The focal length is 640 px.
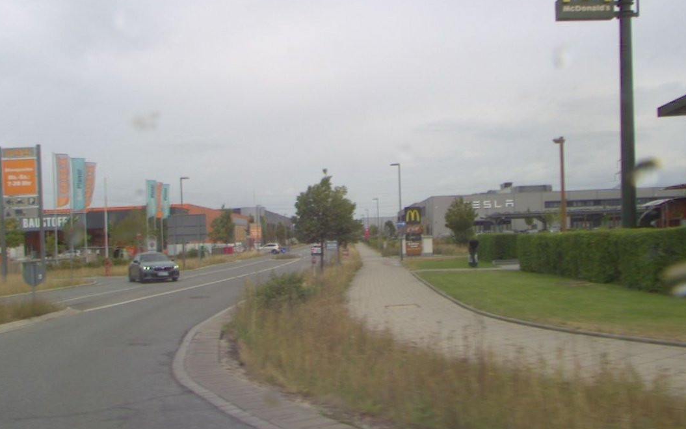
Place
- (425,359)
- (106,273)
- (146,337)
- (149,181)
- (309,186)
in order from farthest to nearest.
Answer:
(149,181) → (106,273) → (309,186) → (146,337) → (425,359)

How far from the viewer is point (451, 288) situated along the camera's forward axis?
20104mm

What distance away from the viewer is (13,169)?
110 feet

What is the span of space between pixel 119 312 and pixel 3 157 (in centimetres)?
2151

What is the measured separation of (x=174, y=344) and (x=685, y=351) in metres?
8.03

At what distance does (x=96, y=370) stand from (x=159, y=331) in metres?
4.61

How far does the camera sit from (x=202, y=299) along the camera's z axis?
20680 millimetres

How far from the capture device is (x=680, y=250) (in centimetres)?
1437

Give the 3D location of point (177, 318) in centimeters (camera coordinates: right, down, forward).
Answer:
(-414, 249, 1549)

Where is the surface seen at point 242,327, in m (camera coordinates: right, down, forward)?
(-2.04, 2.20, 12.65)

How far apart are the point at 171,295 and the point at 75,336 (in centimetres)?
1077

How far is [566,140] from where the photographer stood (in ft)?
101

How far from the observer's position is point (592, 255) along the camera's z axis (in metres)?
19.5

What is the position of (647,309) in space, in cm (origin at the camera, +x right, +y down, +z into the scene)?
(581, 177, 1260)

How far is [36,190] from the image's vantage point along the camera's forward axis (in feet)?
111

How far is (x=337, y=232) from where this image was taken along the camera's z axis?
104 ft

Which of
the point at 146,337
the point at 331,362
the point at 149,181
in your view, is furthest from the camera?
the point at 149,181

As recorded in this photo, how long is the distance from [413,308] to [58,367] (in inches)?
343

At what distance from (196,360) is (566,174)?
81.6 feet

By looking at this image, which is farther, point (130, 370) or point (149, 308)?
point (149, 308)

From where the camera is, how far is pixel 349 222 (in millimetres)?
31529

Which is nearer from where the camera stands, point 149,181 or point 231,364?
point 231,364

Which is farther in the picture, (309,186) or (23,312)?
(309,186)
